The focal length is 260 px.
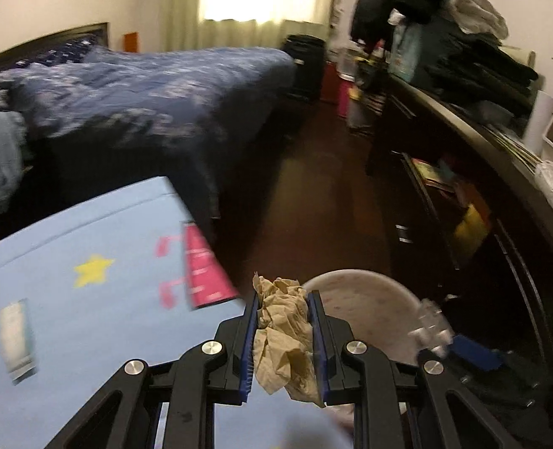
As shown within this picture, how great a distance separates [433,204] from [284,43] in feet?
8.074

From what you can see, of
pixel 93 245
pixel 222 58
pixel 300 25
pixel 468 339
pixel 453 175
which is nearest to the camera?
pixel 468 339

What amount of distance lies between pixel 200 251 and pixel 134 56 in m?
2.338

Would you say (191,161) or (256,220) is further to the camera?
(256,220)

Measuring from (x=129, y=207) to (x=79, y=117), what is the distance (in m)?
0.463

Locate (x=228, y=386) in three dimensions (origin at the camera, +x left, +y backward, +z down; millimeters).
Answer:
(14, -62, 46)

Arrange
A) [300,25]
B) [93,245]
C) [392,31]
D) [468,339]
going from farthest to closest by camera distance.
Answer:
[300,25] > [392,31] > [93,245] > [468,339]

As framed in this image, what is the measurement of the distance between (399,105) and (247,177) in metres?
0.811

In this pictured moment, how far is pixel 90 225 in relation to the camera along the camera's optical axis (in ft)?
0.901

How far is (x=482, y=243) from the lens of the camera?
38.6 centimetres

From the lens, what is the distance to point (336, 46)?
2.299m

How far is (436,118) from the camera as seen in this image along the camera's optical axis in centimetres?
62.4

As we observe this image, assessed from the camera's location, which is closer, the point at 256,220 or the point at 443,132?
the point at 443,132

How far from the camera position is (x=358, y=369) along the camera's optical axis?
0.066 m

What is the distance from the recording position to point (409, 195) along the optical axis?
2.598 feet

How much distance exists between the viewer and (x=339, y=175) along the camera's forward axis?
140.5 cm

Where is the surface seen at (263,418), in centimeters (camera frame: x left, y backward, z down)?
(1.1, -14.7, 13.9)

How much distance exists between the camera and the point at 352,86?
2.000 metres

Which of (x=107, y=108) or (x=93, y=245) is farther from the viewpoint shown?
(x=107, y=108)

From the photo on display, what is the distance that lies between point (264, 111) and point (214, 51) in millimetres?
698

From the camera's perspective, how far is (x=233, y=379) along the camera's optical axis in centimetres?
6.5

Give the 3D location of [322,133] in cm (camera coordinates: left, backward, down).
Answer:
(-34.7, -186.9, -70.1)

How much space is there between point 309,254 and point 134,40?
308.5 cm
